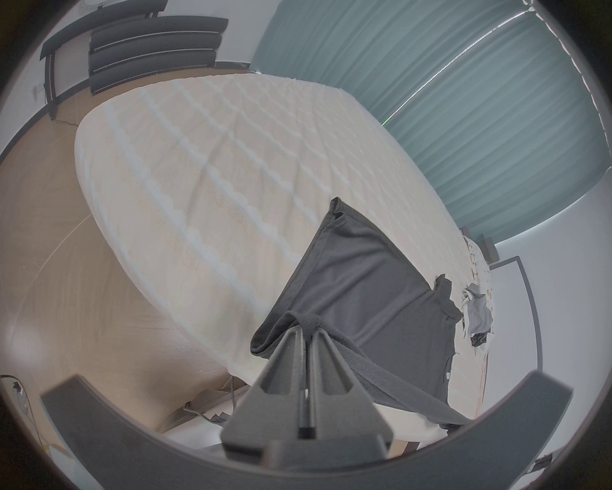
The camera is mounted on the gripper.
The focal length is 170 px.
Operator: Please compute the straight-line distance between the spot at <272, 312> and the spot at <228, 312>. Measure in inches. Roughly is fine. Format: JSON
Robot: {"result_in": 2}
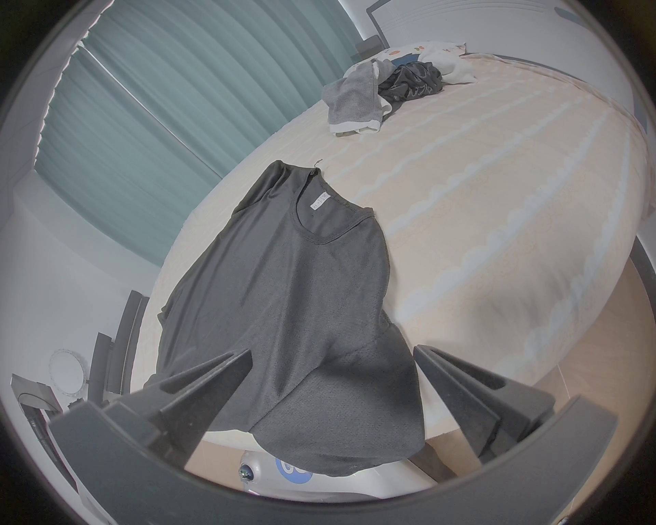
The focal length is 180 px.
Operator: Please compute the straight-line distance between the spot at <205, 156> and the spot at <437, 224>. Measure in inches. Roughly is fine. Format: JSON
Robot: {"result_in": 70}
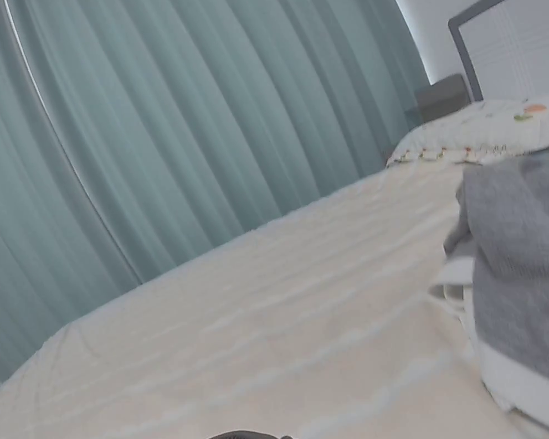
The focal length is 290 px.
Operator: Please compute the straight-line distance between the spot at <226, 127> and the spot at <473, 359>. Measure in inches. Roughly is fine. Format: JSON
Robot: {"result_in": 50}
